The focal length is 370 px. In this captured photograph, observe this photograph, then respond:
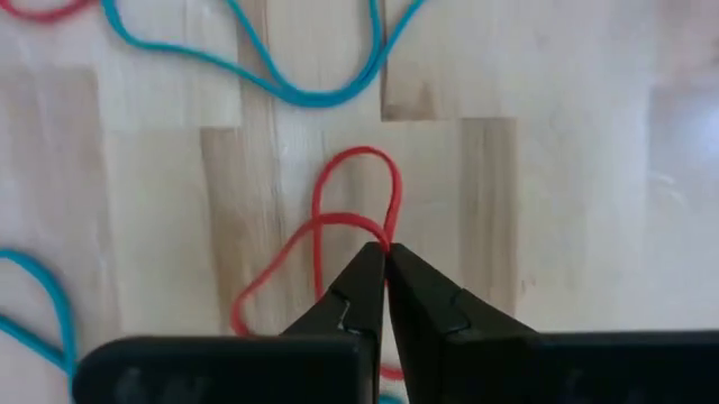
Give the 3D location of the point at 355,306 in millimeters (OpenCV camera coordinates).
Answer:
(0, 20, 68)

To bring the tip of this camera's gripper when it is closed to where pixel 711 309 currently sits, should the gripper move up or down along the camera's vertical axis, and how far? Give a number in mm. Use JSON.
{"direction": "down", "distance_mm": 19}

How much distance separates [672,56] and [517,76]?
0.167 feet

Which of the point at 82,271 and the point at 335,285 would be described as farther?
the point at 82,271

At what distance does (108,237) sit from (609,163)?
6.40 inches

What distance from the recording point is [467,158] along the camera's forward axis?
0.117 m

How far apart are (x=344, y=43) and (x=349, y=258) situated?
0.221ft

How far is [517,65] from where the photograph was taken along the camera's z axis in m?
0.115

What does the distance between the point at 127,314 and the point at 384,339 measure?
3.29 inches

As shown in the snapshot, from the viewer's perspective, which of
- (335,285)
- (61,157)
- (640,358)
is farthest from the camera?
(61,157)

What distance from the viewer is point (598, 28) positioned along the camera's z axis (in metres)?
0.115

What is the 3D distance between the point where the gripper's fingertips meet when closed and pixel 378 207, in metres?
0.018

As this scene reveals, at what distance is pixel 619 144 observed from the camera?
0.118 m

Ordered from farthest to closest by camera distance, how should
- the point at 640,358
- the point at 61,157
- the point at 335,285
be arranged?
the point at 61,157 → the point at 335,285 → the point at 640,358

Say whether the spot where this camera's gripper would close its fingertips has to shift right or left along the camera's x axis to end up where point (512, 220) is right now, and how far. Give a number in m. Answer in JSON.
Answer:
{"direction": "right", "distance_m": 0.040}

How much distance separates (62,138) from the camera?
11.2 cm

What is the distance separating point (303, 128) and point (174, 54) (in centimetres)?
4.5

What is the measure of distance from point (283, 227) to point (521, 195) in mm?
77

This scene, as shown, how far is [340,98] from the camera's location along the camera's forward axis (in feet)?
0.372

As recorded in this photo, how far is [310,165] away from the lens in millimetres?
115

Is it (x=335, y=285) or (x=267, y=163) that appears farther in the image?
(x=267, y=163)

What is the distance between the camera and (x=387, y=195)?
0.382 ft

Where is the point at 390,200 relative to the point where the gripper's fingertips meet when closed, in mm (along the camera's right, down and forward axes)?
(0, -18, 8)

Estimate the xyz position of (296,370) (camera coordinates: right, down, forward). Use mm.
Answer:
(-6, 16, 34)

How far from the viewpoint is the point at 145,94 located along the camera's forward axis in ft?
0.365

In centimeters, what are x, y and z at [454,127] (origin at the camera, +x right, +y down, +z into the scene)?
(3.1, -2.3, 11.6)

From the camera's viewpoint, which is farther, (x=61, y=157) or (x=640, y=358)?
(x=61, y=157)
